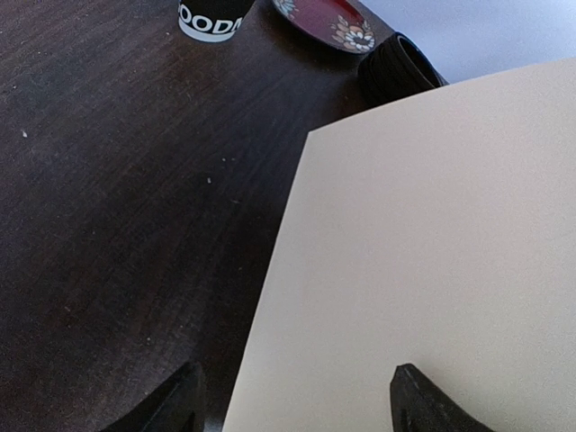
Find the distance between the spot at pixel [483, 235] and the camera. Give it in millimetres. Roughly is fine. Answer in JSON. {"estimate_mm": 90}
From the camera's point of view, is the spot at pixel [353, 130] more than 300 millimetres away? Answer in JSON. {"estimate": false}
Looking at this photo, what's the depth of the spot at pixel [202, 152] (millimetres)? Roughly is fine. Answer in JSON. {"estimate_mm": 217}
I want to know how far the spot at pixel [306, 63] is from the camera. Give it in millimetres. Roughly is fine. Answer in JSON. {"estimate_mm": 301}
Depth of the spot at pixel [435, 107] from the viewer (millimetres)? Roughly is fine. Answer in JSON. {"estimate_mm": 135}
depth from camera for the spot at pixel [346, 295]
Give it in millimetres. Roughly is fine. Answer in JSON. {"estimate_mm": 129}
